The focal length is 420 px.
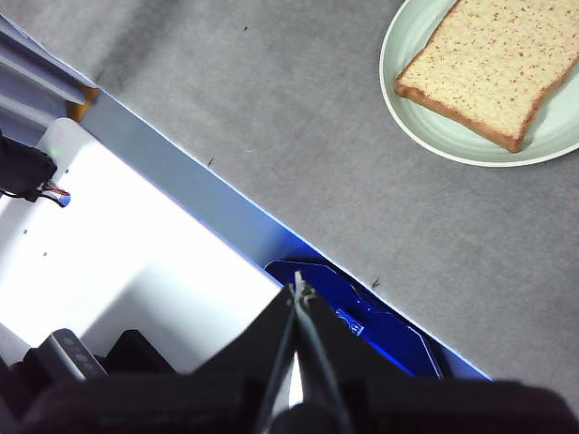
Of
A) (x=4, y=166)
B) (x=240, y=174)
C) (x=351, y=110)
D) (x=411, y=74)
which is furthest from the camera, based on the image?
(x=4, y=166)

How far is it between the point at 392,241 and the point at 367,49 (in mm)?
191

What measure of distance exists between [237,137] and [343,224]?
15.2cm

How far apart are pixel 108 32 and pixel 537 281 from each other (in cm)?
56.7

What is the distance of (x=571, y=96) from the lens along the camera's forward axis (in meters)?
0.332

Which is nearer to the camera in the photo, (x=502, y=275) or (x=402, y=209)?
(x=502, y=275)

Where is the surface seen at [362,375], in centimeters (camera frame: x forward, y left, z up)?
(8.0, -1.4, -3.0)

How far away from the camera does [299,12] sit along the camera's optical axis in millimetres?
448

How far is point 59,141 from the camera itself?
555 mm

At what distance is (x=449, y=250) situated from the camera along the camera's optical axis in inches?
13.57

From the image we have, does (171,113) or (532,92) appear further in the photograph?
(171,113)

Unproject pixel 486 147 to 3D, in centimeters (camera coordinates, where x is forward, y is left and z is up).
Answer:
(34.9, -16.4, 5.8)

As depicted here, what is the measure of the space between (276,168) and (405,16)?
182 millimetres

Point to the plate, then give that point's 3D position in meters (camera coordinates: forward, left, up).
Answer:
(431,129), at (0.365, -0.123, 0.076)

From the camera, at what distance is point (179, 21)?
20.28 inches

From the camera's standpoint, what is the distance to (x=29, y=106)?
1478 mm

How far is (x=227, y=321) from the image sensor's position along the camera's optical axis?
1.373 ft

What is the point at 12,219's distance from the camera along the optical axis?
1.816 ft
